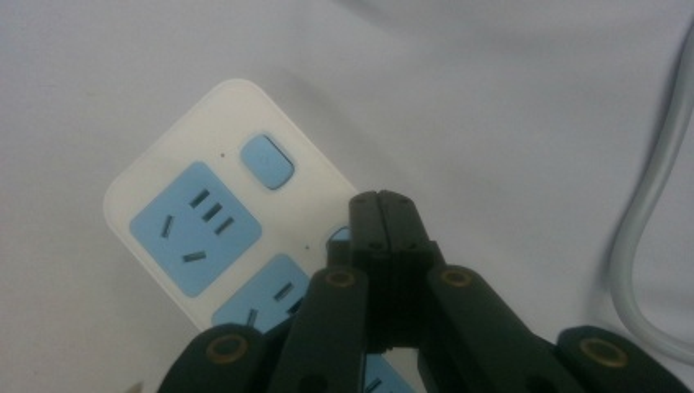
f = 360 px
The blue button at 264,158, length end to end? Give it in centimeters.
1.8 centimeters

